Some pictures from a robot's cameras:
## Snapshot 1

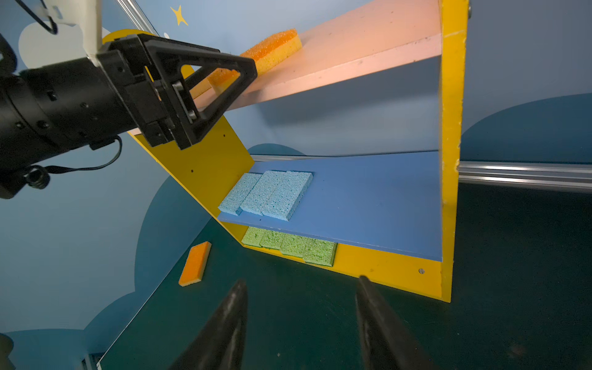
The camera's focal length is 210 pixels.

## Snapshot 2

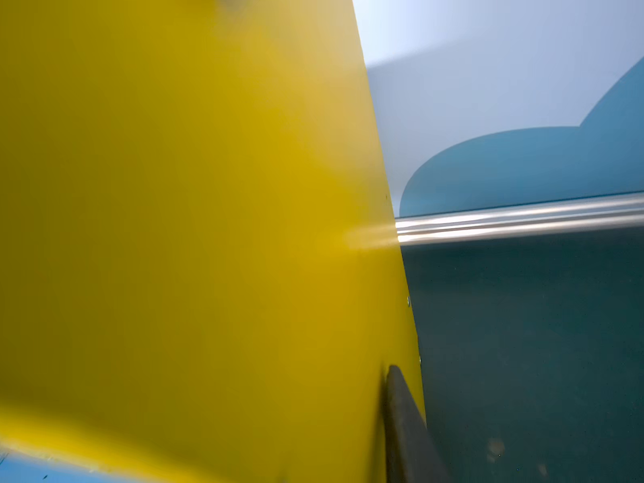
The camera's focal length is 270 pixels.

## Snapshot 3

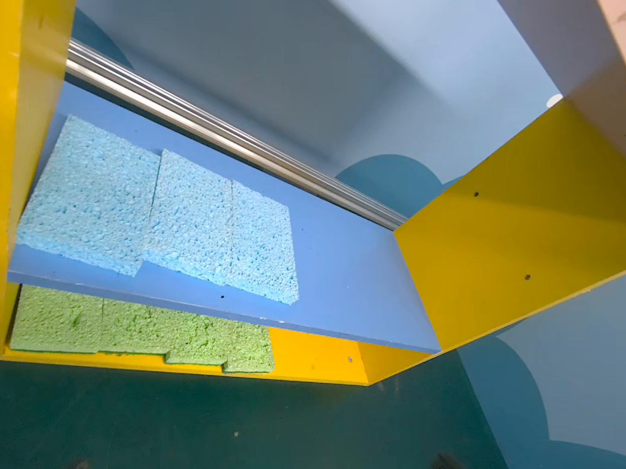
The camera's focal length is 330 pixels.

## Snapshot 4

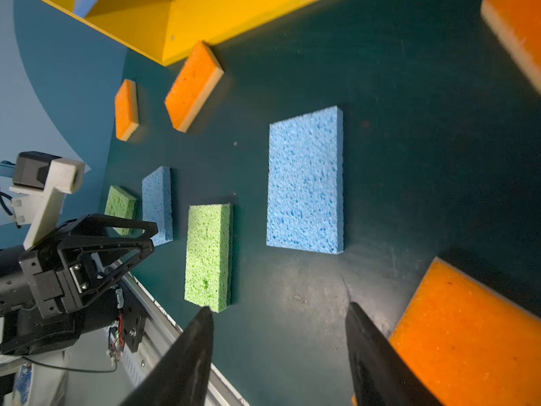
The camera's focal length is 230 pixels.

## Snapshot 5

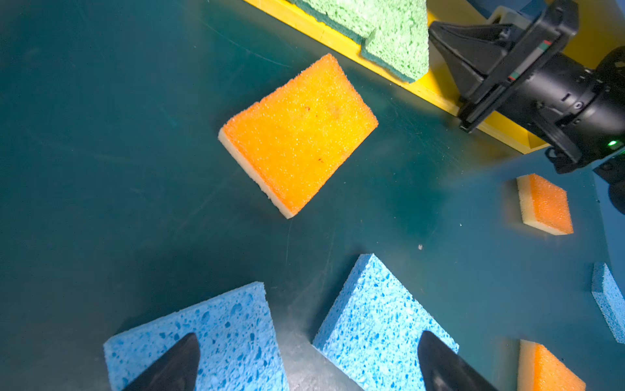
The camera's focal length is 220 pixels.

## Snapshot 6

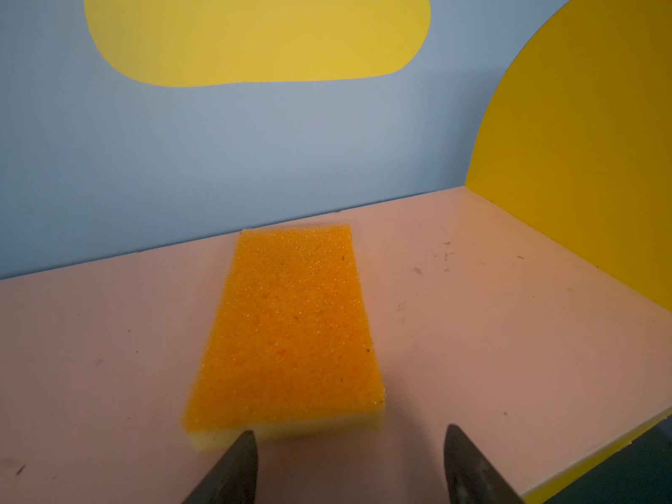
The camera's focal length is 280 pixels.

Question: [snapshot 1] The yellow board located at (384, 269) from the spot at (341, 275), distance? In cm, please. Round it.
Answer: 9

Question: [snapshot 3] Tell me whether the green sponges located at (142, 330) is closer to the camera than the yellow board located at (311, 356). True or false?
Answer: True

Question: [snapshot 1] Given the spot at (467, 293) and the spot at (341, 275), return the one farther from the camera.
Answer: spot at (341, 275)

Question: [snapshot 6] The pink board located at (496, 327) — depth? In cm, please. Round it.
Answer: 14

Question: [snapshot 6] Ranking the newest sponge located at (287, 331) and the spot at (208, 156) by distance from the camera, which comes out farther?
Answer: spot at (208, 156)

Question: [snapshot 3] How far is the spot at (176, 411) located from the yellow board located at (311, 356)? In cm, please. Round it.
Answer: 21

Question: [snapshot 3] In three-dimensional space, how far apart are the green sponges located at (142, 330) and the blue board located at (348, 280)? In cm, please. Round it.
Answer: 24

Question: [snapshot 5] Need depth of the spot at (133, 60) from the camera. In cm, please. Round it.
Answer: 13

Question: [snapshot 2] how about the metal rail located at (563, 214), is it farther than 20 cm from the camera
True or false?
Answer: True

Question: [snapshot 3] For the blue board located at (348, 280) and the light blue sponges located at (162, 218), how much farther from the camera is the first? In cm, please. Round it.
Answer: 16

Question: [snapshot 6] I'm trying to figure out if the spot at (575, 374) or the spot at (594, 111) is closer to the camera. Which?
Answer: spot at (575, 374)

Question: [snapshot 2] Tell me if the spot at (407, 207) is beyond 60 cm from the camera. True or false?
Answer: False

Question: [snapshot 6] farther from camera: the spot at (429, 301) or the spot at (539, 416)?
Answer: spot at (429, 301)

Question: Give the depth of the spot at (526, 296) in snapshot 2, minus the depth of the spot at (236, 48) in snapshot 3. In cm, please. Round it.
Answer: -13

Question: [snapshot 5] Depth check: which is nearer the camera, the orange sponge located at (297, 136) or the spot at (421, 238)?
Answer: orange sponge located at (297, 136)

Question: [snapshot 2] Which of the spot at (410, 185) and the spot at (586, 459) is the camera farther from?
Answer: spot at (410, 185)

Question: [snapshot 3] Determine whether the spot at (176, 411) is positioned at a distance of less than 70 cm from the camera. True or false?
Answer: True

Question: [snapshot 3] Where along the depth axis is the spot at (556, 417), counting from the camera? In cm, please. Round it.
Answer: 71

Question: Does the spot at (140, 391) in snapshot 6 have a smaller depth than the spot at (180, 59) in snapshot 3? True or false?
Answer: True

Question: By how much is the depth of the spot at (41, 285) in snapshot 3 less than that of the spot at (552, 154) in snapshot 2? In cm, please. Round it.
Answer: 15

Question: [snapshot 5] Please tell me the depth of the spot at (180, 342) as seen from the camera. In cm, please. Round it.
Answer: 9

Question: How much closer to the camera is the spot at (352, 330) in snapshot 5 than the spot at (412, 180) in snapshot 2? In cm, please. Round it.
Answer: 26

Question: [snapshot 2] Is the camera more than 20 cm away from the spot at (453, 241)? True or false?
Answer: True

